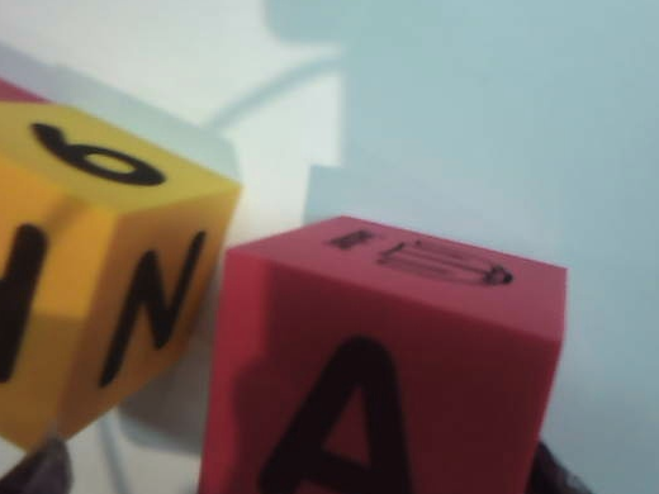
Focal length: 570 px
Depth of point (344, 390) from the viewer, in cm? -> ~8.5 cm
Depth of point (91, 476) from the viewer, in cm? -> ~16.8 cm
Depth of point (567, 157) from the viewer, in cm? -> ~11.7 cm
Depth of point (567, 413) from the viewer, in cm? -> ~12.8 cm
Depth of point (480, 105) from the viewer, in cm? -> ~12.0 cm
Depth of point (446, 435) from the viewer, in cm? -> ~8.2 cm
